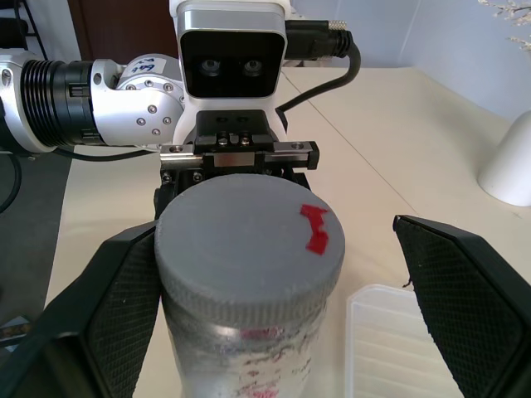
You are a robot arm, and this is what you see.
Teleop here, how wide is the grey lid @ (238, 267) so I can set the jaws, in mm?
46 millimeters
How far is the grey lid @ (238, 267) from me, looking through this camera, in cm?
7.5 centimeters
